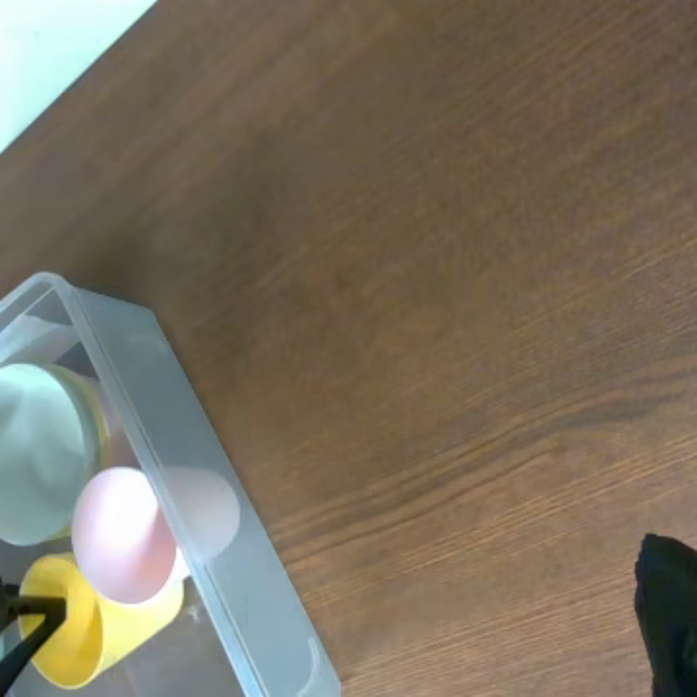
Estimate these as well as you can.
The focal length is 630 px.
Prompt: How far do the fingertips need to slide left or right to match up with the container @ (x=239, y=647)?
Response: For the container @ (x=239, y=647): 3.4 cm to the left.

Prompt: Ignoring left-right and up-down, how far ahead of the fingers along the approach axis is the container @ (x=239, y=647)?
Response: It's 15.2 cm.

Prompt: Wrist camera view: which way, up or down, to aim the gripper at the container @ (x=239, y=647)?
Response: In the picture, down.

